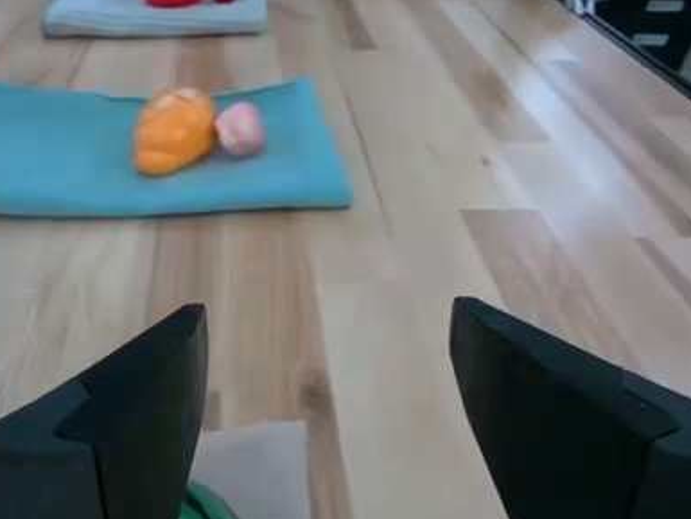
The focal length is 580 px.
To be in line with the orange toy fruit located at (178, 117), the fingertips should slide 0.06m to the left.
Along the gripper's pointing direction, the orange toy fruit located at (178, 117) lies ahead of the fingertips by 0.23m.
